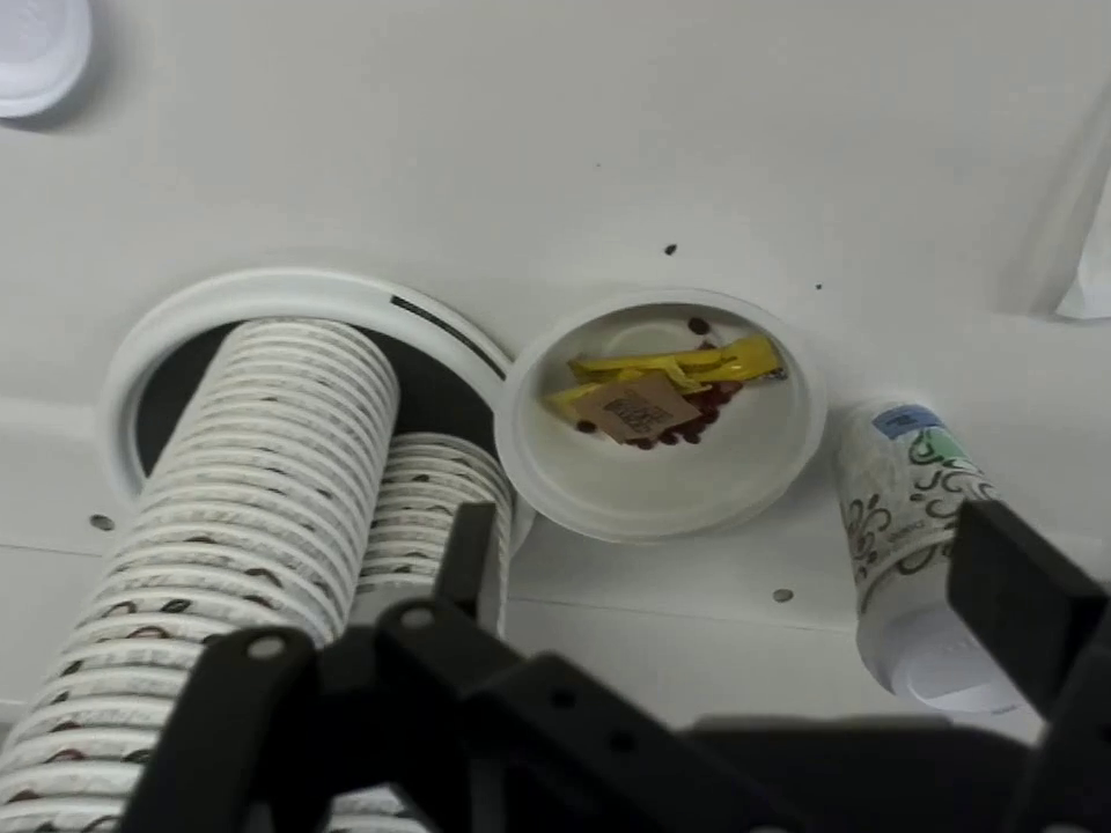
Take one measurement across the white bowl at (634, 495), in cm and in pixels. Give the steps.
True span ≈ 15.9 cm
Edges: (497, 447), (823, 382)
Span in the image = √((823 - 497)² + (447 - 382)²) = 332 px
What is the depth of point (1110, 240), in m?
0.391
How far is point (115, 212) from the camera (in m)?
0.385
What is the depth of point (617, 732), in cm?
8.6
